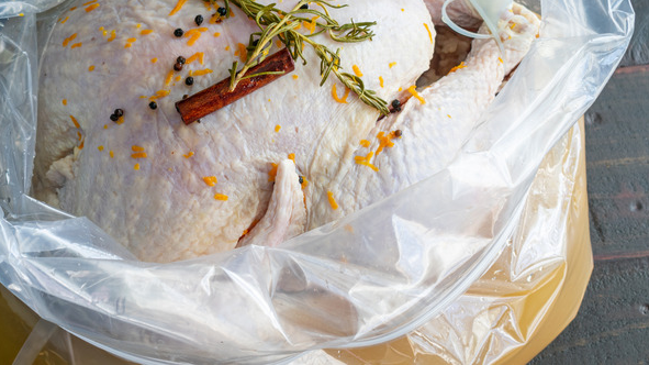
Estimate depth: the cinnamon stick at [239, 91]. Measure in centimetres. approx. 54.7 cm
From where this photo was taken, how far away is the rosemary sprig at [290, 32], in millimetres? approx. 551 mm
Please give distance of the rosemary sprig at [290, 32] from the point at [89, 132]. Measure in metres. approx. 0.140 m
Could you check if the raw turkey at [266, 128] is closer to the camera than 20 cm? no
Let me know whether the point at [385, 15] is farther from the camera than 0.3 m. yes
